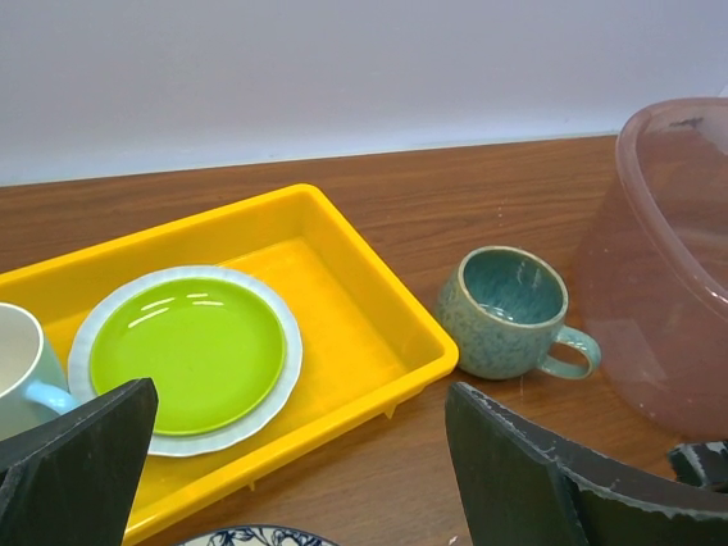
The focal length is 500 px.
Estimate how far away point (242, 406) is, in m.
0.378
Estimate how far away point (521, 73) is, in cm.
66.7
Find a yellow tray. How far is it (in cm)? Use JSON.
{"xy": [376, 346], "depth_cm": 46.4}
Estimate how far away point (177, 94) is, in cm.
56.4
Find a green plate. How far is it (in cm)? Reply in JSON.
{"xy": [203, 336], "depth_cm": 42.6}
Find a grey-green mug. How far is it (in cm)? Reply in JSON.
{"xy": [504, 301], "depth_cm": 47.9}
